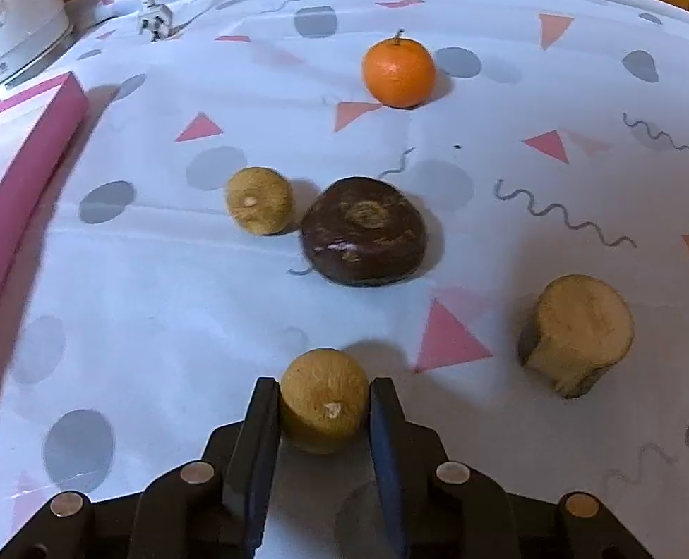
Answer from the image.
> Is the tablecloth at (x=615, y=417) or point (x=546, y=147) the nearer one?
tablecloth at (x=615, y=417)
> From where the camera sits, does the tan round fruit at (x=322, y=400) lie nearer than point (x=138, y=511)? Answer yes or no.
no
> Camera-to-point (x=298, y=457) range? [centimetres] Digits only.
12.0
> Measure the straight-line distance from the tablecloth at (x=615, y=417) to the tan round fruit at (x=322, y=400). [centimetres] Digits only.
9.8
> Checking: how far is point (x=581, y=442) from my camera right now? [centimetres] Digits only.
11.7
